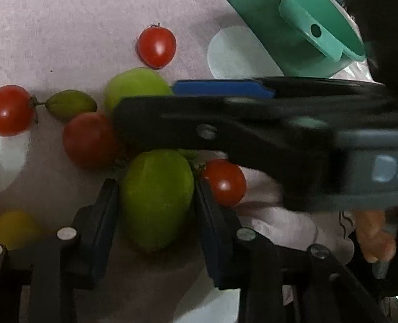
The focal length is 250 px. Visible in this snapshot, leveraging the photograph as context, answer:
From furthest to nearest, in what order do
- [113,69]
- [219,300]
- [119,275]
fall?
[113,69] > [219,300] > [119,275]

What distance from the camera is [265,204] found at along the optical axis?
14.1 centimetres

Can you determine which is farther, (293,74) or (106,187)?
(293,74)

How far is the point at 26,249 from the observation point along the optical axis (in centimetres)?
6.5

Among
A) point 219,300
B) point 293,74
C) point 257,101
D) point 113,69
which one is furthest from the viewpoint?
point 293,74

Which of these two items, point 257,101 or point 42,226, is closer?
point 257,101

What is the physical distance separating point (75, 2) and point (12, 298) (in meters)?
0.21

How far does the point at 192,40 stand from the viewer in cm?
18.8

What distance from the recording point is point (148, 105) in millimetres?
85

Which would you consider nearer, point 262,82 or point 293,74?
point 262,82

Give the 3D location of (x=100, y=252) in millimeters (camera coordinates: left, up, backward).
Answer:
(32, -32, -77)

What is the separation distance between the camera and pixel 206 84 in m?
0.13

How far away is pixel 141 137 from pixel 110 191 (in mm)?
32

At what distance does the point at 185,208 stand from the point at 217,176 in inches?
1.18

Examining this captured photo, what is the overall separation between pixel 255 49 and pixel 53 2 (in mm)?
175

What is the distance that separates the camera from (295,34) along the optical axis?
0.591 ft

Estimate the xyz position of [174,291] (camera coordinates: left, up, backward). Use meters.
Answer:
(0.009, -0.059, -0.101)

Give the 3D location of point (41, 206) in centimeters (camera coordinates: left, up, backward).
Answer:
(7.7, -2.5, -10.8)

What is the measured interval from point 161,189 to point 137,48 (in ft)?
0.37

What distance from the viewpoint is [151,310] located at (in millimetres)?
98

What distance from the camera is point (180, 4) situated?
0.639 feet

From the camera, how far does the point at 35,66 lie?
12.7cm

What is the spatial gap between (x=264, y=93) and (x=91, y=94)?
103 millimetres
